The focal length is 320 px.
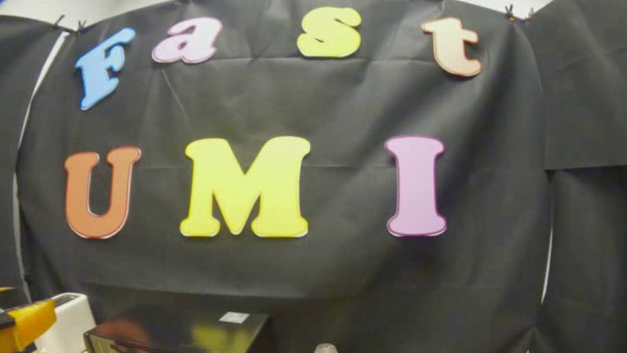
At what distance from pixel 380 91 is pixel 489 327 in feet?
2.719

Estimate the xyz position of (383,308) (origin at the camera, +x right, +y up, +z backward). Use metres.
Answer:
(0.180, -0.385, -0.726)

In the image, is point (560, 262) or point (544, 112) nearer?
point (560, 262)

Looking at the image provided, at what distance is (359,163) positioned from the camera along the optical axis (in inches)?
31.93

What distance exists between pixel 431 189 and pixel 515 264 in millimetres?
351

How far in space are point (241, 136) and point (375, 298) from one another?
0.610 metres

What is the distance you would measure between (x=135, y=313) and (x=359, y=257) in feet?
1.868

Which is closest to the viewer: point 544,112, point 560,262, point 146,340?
point 146,340

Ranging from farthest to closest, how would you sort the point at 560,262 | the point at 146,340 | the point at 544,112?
1. the point at 544,112
2. the point at 560,262
3. the point at 146,340

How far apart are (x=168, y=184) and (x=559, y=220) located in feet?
3.601

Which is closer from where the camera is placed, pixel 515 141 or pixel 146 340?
pixel 146 340

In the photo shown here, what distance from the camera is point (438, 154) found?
0.788 m

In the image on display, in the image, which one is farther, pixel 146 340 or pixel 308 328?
pixel 308 328

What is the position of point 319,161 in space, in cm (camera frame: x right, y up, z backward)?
(1.5, 4.4, -82.0)

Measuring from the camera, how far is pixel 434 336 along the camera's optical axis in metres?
0.697

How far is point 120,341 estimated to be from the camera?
0.392 meters

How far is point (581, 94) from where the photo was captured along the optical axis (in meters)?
0.616

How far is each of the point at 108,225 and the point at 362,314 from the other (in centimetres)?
78.3

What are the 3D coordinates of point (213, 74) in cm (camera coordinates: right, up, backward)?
(-30.5, 36.5, -87.8)

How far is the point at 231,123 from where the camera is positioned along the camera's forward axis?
848 millimetres

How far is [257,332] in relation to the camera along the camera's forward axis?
48.5 cm

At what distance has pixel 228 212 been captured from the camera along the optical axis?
0.803 m

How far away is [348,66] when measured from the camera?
86.9 centimetres
